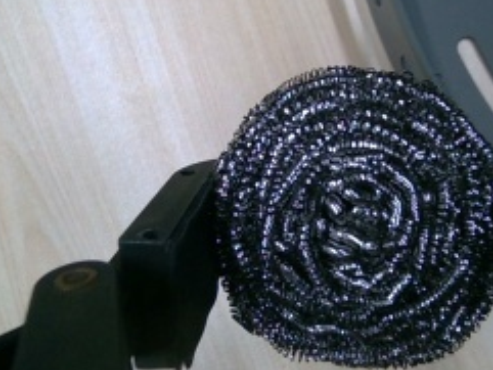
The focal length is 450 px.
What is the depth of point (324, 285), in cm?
8.2
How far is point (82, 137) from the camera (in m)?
0.185
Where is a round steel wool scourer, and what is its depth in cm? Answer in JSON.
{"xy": [359, 172], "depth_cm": 8.1}
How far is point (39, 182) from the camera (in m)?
0.185
